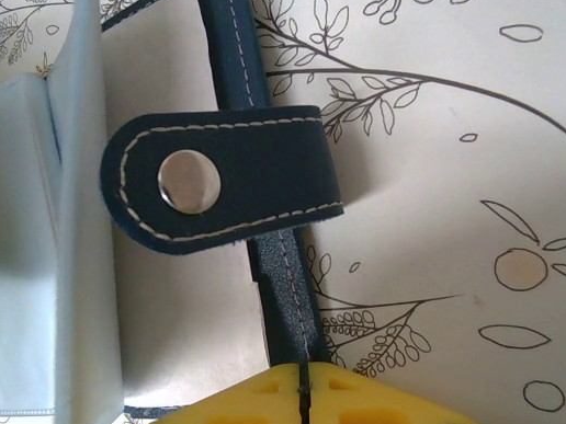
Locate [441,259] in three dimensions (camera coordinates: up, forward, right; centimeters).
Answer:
(-0.9, 8.1, 3.1)

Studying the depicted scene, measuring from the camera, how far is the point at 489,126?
0.251ft

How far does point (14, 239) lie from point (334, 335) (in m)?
0.100

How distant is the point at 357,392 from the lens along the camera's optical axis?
0.075 metres

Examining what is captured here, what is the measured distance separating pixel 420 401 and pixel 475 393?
0.049ft

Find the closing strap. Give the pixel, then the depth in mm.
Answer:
(240, 184), 70 mm

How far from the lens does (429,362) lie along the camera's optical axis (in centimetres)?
8.3

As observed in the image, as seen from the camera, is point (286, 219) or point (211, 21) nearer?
point (286, 219)

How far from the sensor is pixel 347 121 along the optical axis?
0.091 m

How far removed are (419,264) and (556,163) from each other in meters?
0.030

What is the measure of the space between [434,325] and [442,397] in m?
0.014

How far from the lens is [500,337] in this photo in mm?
76

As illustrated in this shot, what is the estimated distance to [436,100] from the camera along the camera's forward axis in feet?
0.266

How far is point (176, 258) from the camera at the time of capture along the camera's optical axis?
0.355 ft

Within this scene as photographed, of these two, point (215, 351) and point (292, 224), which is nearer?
point (292, 224)

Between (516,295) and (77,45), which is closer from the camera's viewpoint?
(516,295)

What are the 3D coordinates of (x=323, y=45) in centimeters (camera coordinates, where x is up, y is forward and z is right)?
(3.6, 9.3, 0.9)

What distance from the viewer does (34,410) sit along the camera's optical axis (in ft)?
0.426
